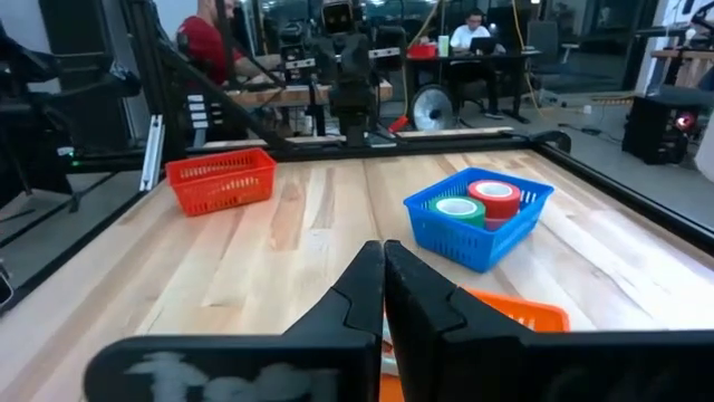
Input: How far away does the spot at pixel x=634, y=99 sit from the point where this was shot? [inches] No need to be exact. Tell me briefly.
Output: Depth: 128 inches.
Input: Estimate depth: the spot at pixel x=661, y=152. [inches] No need to be exact. Answer in a sentence.
Output: That's 120 inches.
Input: Estimate the distance from the camera to the spot at pixel x=639, y=120. [inches] No need to be exact. Answer in a sentence.
Output: It's 126 inches away.
Input: Compute the depth of the spot at pixel x=387, y=259 in camera coordinates. [inches] No need to be exact. Tell me briefly.
Output: Close to 4 inches.
